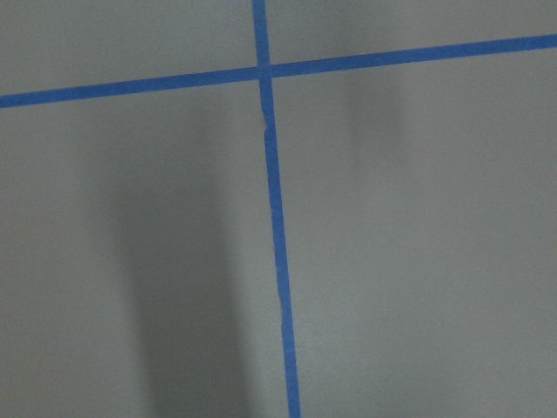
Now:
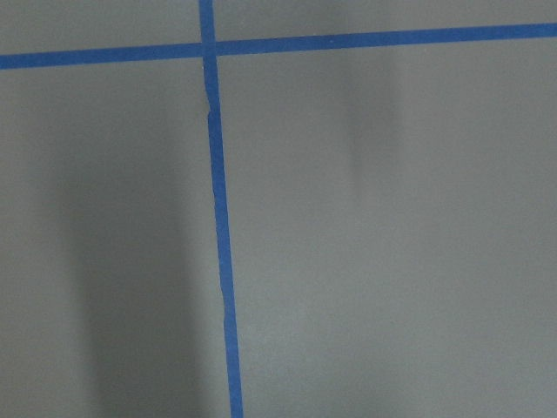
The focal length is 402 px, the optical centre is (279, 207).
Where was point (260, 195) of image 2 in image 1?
[314, 205]
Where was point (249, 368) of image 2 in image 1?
[305, 370]
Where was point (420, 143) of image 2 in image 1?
[466, 152]
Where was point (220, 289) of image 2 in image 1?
[277, 295]
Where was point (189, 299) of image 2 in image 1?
[248, 304]
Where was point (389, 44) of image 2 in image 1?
[434, 60]
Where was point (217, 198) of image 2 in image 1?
[273, 210]
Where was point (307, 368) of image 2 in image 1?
[361, 370]
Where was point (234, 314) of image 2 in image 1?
[291, 318]
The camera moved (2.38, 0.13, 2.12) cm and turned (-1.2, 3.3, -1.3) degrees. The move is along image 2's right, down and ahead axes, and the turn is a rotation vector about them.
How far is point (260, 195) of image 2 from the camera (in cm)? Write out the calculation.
In image 1: (314, 205)
Lens distortion: small
With the camera's turn undone = (314, 205) rotated by (1.2, -3.3, 1.3) degrees = (291, 197)
Parallax in x = 291 - 260 = 31 px
Pixels from centre = 291 - 279 = 12 px
Depth = (focal length · move right - pixels from centre · move ahead) / parallax = (402 · 2.38 - 12 · 2.12) / 31 = (956.76 - 25.44) / 31 = 931.32 / 31 = 30.0 cm
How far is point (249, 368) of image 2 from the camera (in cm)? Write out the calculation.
In image 1: (305, 370)
Lens distortion: small
With the camera's turn undone = (305, 370) rotated by (1.2, -3.3, 1.3) degrees = (278, 360)
Parallax in x = 278 - 249 = 29 px
Pixels from centre = 278 - 279 = -1 px
Depth = (focal length · move right - pixels from centre · move ahead) / parallax = (402 · 2.38 - (-1) · 2.12) / 29 = (956.76 - (-2.12)) / 29 = 958.88 / 29 = 33.1 cm
